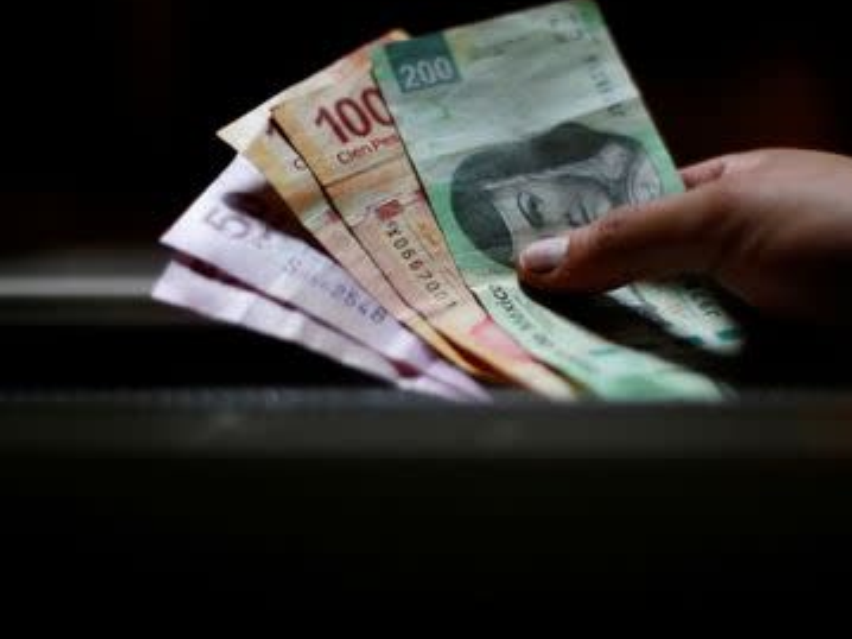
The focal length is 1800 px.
**Question:** Find the true width of the green banknote at pixel <539, 179>. [centimetres] Use a full sentence.
**Answer:** A grasp on the green banknote at pixel <539, 179> requires a jaw opening of about 6.8 cm.

**Question:** Tell me if the fan of banknotes at pixel <449, 219> would slide into a 20 cm opening without touching the sides.
**Answer:** yep

